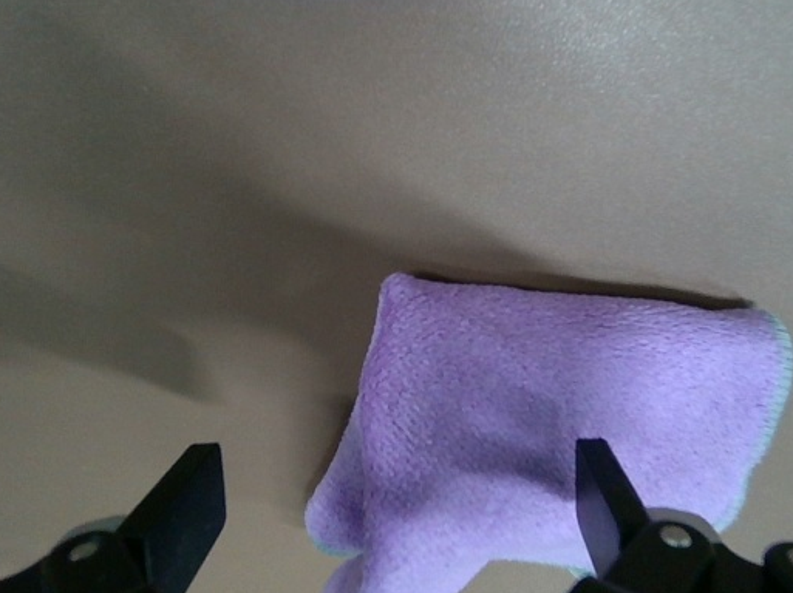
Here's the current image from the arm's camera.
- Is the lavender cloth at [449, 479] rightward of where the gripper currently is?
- yep
